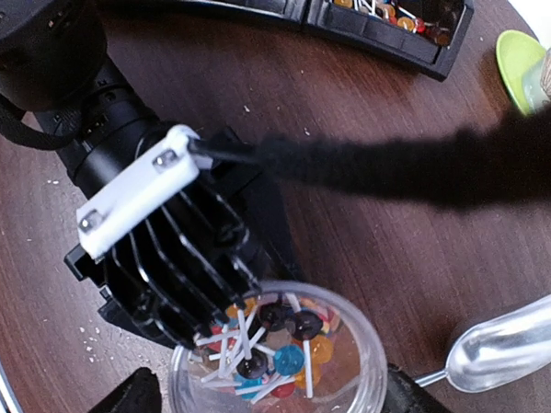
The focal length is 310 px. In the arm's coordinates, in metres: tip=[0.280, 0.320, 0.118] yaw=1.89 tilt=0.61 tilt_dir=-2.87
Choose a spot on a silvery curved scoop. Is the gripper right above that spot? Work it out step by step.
Silvery curved scoop: at (507, 347)
Spot straight below the gripper: (263, 358)
Error right in the image ≈ 0.178 m
Error up in the image ≈ -0.027 m (measured in the arm's xy plane; from this camera angle, the point appears above the landing spot)
Image right, in the arm's axes = (cos(yaw), sin(yaw)) = (cos(1.89), sin(1.89)) = (-0.314, 0.949)
Image up, in the arm's axes = (-sin(yaw), cos(yaw)) = (-0.949, -0.314)
Move = error right × image right + error up × image up = 0.178 × (-0.314, 0.949) + (-0.027) × (-0.949, -0.314) = (-0.030, 0.177) m
Target = tip + move = (0.280, 0.320) + (-0.030, 0.177) = (0.250, 0.497) m
Distance to move = √((-0.030)² + 0.177²) = 0.180 m
Lined up (within 0.02 m)? 0.180 ≥ 0.02, so no
